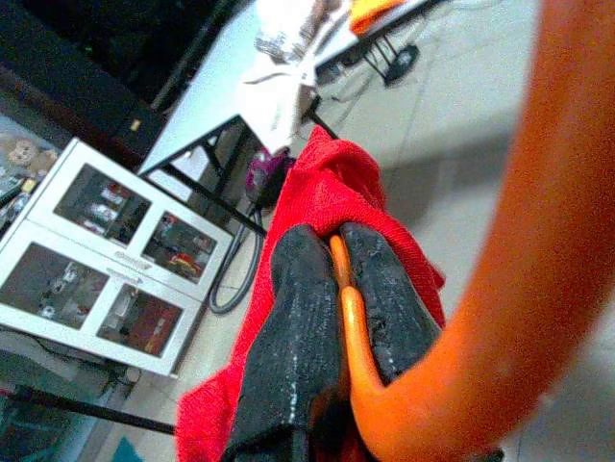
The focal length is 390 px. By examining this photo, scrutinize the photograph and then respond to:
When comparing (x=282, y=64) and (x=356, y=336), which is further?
(x=282, y=64)

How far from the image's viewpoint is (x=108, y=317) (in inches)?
55.58

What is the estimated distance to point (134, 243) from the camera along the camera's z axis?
1492mm

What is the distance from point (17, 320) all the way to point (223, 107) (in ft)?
3.35

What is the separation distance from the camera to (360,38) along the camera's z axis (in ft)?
1.70

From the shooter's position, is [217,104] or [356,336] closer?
[356,336]

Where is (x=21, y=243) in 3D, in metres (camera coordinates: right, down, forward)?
(-0.948, 0.051, 1.287)

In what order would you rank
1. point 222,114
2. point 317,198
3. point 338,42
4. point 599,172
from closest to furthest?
point 599,172 < point 317,198 < point 338,42 < point 222,114

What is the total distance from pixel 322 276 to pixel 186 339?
1656mm

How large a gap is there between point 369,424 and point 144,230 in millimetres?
1598

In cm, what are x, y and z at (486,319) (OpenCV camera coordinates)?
(2.6, 1.3, 5.6)

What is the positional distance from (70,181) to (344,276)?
157.3 centimetres

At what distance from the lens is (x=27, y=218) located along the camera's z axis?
1301mm

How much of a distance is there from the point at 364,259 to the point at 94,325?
1556 millimetres

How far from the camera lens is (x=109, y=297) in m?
1.42

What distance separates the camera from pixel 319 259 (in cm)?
7.5

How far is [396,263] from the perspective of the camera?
0.241 feet

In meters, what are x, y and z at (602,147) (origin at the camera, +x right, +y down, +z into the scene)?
(0.040, -0.011, 0.052)

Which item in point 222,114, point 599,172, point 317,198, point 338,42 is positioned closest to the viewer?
point 599,172

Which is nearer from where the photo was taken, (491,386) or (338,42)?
(491,386)

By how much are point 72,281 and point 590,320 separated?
5.161 feet

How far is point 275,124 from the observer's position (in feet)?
2.07

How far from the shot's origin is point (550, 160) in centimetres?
5.6
